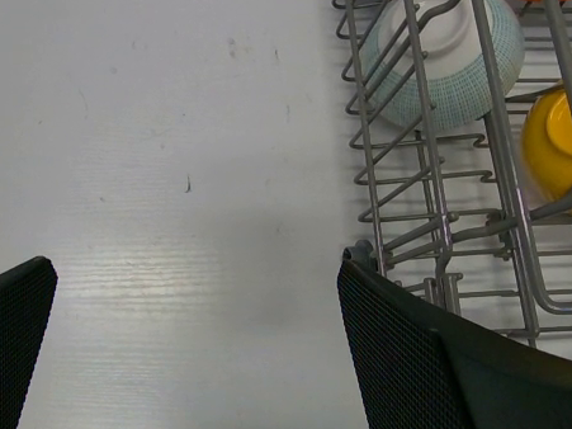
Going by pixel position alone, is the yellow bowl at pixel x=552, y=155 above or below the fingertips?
The yellow bowl at pixel x=552, y=155 appears above the fingertips in the shot.
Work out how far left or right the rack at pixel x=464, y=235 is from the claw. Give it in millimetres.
Close to 124 millimetres to the right.
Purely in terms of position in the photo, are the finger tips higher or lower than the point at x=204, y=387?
The finger tips are higher in the photo.
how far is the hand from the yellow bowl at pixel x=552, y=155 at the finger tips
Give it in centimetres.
My estimate: 30.7 centimetres.
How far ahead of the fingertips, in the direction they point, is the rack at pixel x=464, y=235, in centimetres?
The rack at pixel x=464, y=235 is 6.0 centimetres ahead.
